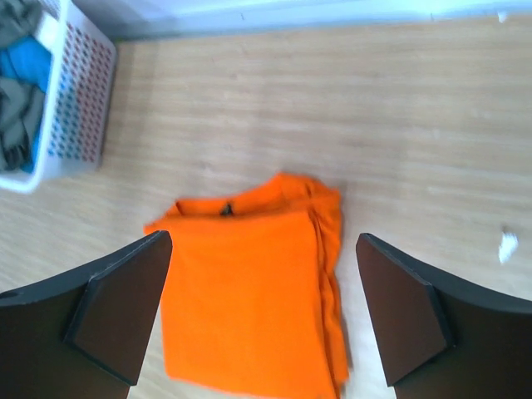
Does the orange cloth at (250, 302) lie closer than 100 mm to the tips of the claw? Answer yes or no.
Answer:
No.
